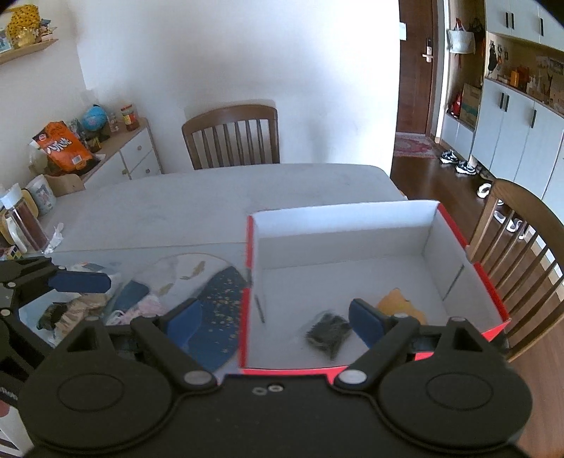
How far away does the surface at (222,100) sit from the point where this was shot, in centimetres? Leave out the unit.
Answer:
113.7
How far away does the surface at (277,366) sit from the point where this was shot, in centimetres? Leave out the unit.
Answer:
29.3
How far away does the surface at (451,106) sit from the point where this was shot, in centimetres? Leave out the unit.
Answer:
210.8
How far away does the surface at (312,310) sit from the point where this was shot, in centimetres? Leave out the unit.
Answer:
34.9
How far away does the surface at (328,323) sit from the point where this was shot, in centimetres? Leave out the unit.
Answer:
31.2
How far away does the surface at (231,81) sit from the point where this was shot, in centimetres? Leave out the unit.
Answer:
106.9
